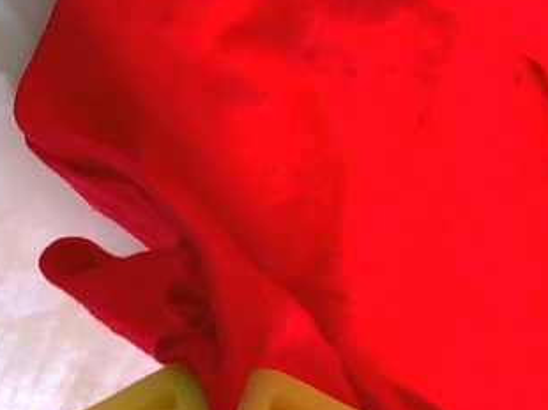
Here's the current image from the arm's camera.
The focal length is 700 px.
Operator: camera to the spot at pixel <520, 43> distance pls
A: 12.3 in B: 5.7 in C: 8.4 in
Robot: C
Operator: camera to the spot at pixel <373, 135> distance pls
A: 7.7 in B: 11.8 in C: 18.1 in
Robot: A
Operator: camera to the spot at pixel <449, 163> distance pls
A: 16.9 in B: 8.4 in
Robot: B
